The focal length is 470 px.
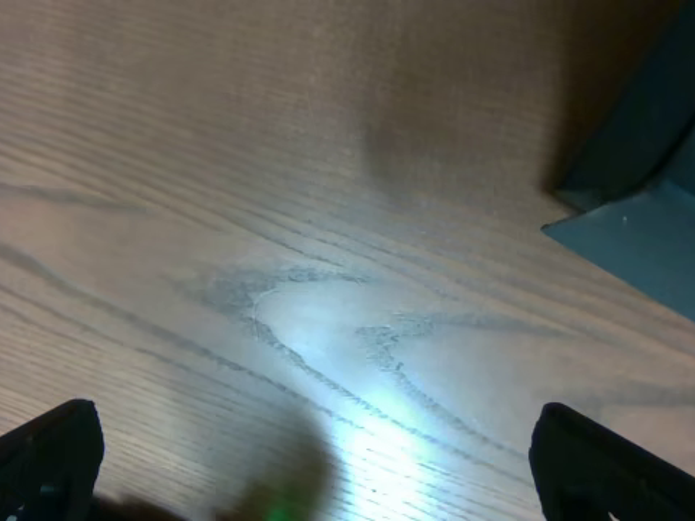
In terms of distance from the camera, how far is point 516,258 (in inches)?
9.80

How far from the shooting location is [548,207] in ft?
0.798

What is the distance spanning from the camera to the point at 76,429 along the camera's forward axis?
0.276 feet

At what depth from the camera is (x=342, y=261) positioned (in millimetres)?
260

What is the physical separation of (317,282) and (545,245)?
0.393 ft

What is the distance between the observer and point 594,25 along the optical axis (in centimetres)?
22.8

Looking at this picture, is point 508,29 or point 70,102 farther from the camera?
point 70,102

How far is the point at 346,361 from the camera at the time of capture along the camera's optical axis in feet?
0.881

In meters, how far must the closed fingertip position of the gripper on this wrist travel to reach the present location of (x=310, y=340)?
0.175

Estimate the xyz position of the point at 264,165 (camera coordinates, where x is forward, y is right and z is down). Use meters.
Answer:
(0.257, -0.046, -0.052)

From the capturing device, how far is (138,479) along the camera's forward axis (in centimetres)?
29.9

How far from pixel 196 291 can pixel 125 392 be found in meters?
0.086

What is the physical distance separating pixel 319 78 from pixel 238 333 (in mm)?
150

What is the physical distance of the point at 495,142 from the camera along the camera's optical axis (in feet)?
0.792

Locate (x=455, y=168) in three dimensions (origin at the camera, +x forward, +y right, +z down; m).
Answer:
(0.246, 0.055, -0.047)

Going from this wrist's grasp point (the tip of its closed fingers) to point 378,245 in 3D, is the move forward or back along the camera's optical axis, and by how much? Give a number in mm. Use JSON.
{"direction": "forward", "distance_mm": 162}

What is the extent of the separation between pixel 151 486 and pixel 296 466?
0.102 meters

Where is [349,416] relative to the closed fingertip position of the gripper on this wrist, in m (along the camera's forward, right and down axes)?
(0.179, 0.009, 0.056)

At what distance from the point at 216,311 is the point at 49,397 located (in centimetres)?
13.8

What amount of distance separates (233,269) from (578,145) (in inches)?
7.51

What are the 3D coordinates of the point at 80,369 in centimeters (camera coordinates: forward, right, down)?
(29.2, -17.4, 7.1)

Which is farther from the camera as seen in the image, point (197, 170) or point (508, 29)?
point (197, 170)

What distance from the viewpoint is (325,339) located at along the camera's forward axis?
10.56 inches

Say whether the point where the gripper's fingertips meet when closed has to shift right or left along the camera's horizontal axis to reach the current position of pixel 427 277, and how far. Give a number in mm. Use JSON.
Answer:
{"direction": "right", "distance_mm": 51}

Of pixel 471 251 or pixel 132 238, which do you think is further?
pixel 132 238
